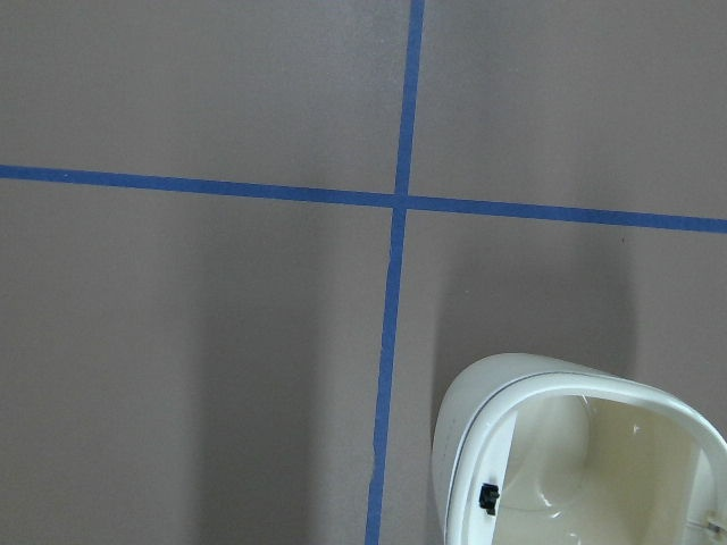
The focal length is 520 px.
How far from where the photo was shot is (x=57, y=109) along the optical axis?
0.402 metres

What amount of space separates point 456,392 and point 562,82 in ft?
0.794

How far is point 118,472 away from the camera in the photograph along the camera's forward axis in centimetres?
39.4

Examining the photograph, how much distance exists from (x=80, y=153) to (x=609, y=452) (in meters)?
0.445

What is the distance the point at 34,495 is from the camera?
395mm

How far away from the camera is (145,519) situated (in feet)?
1.287

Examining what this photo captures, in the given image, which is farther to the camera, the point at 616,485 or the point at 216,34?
the point at 216,34

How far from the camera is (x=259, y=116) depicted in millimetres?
396

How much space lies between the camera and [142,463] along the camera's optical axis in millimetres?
393

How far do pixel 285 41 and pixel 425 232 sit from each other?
17.9 cm

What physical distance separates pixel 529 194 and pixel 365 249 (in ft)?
0.423

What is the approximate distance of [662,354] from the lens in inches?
15.13

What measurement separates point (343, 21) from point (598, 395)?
31.5 cm

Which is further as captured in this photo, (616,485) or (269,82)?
(269,82)

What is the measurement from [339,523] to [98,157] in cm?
33.1

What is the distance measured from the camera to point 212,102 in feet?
1.305

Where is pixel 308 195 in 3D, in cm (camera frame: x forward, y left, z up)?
(39.4, 4.2, 5.6)

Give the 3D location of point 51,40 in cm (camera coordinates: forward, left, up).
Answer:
(40.3, 24.1, 17.8)

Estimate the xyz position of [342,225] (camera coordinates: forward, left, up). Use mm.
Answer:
(393, 16, 34)

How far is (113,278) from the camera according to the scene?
0.397 meters
